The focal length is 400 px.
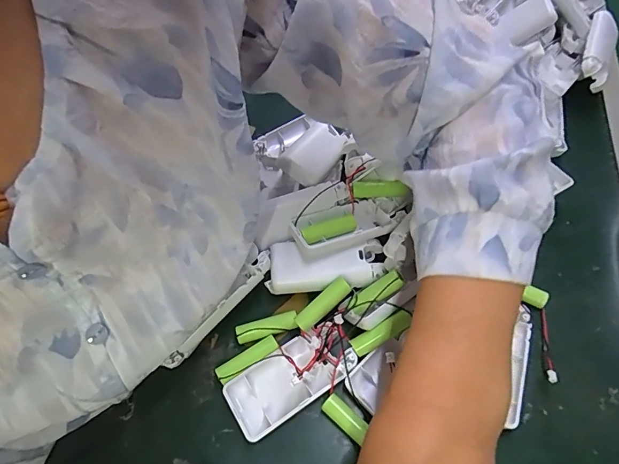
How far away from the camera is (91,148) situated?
199mm

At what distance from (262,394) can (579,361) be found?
245 millimetres

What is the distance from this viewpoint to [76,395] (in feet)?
0.80

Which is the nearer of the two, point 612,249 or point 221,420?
point 221,420

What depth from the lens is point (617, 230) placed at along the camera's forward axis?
368mm

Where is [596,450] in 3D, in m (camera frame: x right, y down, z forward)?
(0.197, 0.150, 0.279)

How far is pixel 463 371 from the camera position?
0.20m

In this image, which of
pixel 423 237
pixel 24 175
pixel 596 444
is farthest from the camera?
pixel 596 444

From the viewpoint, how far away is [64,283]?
0.770 feet

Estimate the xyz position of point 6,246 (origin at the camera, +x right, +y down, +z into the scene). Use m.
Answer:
(-0.145, 0.007, 0.194)

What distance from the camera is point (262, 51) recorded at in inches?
8.67

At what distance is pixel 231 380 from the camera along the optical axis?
0.30m

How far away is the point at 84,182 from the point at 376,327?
0.21 meters

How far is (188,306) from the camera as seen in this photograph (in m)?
0.27

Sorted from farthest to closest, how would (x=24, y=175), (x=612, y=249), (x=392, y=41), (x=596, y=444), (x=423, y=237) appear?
1. (x=612, y=249)
2. (x=596, y=444)
3. (x=423, y=237)
4. (x=392, y=41)
5. (x=24, y=175)

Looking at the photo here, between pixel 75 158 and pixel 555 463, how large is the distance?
353 millimetres

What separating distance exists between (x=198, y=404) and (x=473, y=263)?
221 mm

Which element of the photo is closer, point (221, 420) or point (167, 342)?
point (167, 342)

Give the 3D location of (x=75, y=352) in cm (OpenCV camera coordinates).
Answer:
(-14.7, 7.6, 25.4)

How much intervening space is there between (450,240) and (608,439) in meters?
0.20

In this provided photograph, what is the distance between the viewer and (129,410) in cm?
29.9

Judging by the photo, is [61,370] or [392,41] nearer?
[392,41]
